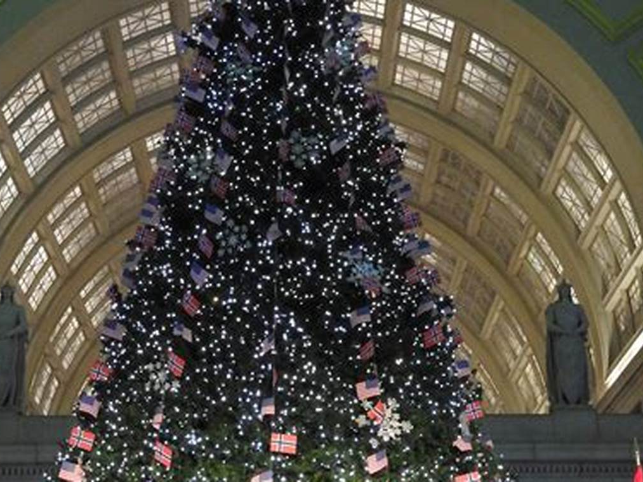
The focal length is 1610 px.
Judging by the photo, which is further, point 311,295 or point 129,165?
point 129,165

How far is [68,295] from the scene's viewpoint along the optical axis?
173ft

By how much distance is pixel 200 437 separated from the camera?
18.1m

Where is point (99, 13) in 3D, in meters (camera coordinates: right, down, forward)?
(-5.23, -5.38, 37.79)

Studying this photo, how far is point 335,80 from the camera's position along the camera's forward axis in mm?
19333

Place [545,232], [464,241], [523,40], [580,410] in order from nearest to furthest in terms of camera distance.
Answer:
[580,410], [523,40], [545,232], [464,241]

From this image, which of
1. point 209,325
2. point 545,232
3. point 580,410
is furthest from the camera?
point 545,232

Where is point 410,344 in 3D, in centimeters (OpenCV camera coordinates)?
(104, 121, 1879)

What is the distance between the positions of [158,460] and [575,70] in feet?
67.6

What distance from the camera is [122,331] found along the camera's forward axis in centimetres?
1884

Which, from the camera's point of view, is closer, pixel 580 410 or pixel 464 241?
pixel 580 410

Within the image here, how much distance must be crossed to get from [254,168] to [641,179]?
738 inches

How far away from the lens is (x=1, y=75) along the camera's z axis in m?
35.7

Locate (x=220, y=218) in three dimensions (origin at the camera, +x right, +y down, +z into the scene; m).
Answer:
(-1.16, -0.26, 18.47)

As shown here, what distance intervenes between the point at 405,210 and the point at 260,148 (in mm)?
2089

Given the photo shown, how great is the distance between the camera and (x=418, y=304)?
1908 centimetres

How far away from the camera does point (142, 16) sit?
4446 centimetres

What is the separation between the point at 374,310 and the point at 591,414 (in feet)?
35.6

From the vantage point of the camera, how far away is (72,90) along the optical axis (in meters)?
44.7

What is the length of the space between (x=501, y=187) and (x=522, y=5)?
1115 cm

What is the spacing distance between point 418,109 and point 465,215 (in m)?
7.11

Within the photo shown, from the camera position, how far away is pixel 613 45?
35.3m

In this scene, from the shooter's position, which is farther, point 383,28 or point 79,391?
point 79,391
